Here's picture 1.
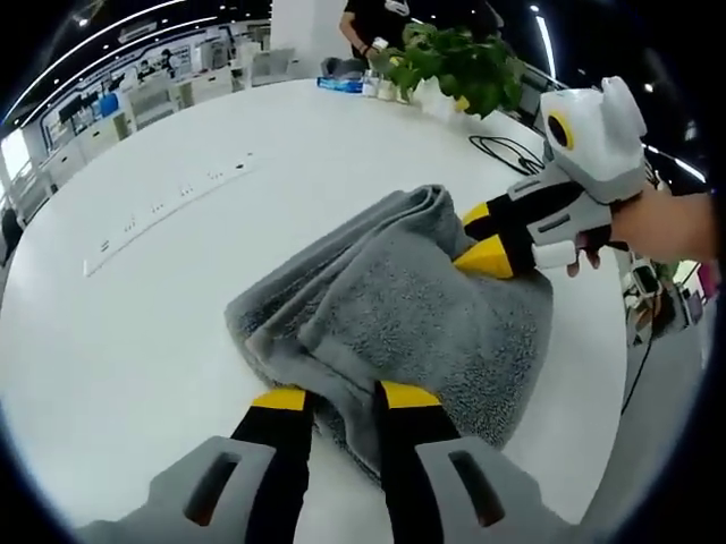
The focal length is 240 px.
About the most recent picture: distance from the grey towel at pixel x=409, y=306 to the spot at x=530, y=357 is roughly 9.1 centimetres
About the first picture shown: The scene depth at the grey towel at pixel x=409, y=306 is 13.6 centimetres.
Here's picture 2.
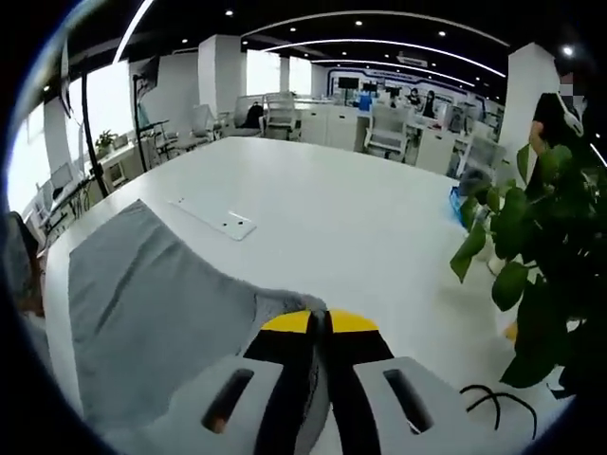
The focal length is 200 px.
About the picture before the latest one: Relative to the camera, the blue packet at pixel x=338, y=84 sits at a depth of 56.5 centimetres.
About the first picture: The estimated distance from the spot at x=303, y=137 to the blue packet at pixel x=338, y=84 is 44.6 centimetres.
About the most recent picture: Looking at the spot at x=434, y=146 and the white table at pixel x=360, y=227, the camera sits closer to the white table at pixel x=360, y=227.
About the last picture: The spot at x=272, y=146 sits 81.9 centimetres from the camera.
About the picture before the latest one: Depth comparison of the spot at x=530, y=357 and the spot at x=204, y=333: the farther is the spot at x=204, y=333.
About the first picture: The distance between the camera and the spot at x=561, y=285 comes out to 21.5 centimetres.
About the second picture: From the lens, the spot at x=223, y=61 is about 292.6 centimetres away.
